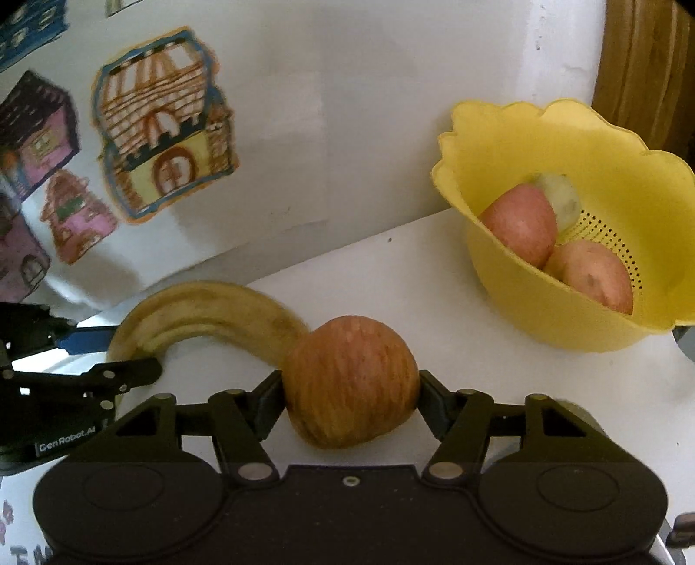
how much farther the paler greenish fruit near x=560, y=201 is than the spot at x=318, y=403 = 9.3 cm
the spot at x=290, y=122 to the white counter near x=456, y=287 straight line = 15.6 cm
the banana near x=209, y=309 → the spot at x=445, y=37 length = 24.8 cm
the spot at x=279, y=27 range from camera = 12.8 cm
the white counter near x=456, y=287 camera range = 22.1 cm
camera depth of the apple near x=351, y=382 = 10.8 cm
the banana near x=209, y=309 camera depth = 18.6 cm
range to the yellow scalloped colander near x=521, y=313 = 16.7 cm
